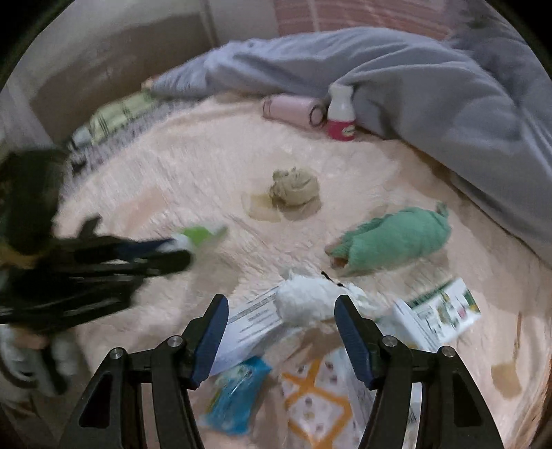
Question: I need to know which of point column 138, row 310 and point column 265, row 336 is farther from the camera.
Answer: Point column 138, row 310.

Question: Is point column 128, row 95 nearer to the camera than point column 120, row 120, or the other way round?
Answer: Point column 120, row 120.

Question: Find the real distance, not the image one, between point column 120, row 120 and point column 368, row 194.
Answer: 47.7 inches.

Question: So which is further, point column 199, row 184 or point column 368, row 194?
Answer: Point column 199, row 184.

